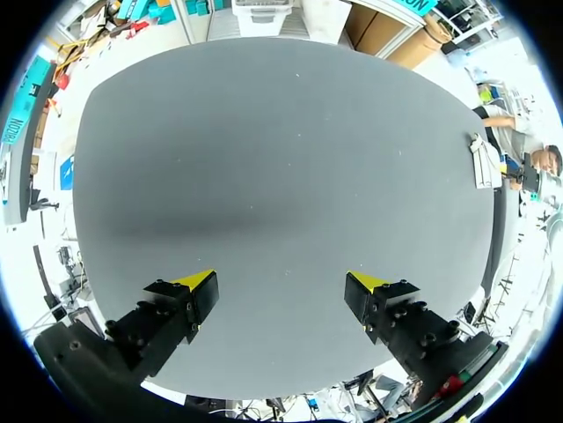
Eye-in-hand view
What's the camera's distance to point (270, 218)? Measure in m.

0.225

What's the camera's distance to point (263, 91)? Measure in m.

0.211

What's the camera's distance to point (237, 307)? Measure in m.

0.227

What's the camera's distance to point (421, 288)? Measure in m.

0.280

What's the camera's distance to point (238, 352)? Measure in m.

0.233

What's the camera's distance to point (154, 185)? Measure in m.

0.200

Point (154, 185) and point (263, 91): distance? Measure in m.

0.189

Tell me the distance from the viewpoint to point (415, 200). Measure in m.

0.258

